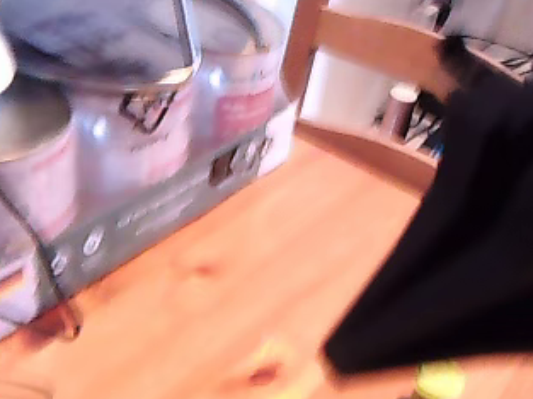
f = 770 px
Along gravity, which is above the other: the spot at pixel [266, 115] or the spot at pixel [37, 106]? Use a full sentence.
Of the spot at pixel [266, 115] and the spot at pixel [37, 106], the spot at pixel [37, 106] is higher.
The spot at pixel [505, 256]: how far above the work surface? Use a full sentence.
Relative to the work surface, the height of the spot at pixel [505, 256] is 24.7 centimetres.
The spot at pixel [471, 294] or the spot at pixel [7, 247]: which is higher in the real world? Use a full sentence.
The one that's higher is the spot at pixel [471, 294].
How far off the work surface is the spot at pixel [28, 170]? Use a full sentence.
Relative to the work surface, the height of the spot at pixel [28, 170] is 10.8 centimetres.
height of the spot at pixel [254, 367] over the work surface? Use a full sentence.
The spot at pixel [254, 367] is 0.0 centimetres above the work surface.
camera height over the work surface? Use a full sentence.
The lens's height over the work surface is 35.4 centimetres.
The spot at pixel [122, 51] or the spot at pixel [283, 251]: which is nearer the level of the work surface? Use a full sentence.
Of the spot at pixel [122, 51] and the spot at pixel [283, 251], the spot at pixel [283, 251] is lower.
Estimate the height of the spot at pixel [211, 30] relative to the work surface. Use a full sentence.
The spot at pixel [211, 30] is 11.8 centimetres above the work surface.
